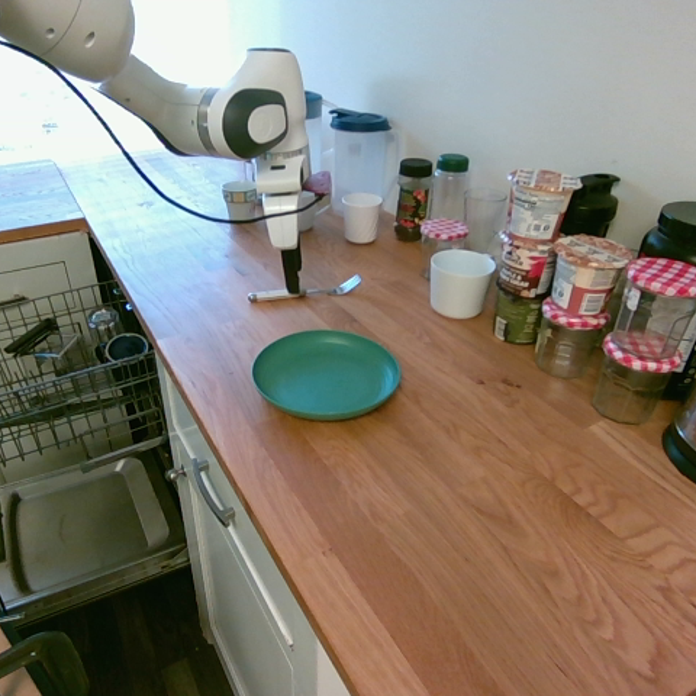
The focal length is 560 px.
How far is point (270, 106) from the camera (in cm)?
71.2
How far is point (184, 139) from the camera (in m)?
0.75
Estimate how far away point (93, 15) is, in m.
0.51
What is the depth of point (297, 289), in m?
0.90
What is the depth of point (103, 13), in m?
0.52
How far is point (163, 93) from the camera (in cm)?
73.4
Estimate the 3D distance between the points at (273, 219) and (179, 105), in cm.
19.1
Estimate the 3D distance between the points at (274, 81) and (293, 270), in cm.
26.8
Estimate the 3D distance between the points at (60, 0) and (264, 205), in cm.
34.7
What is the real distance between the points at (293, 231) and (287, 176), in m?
0.07
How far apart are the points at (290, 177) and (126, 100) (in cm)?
22.7
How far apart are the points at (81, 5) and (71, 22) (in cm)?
1.8
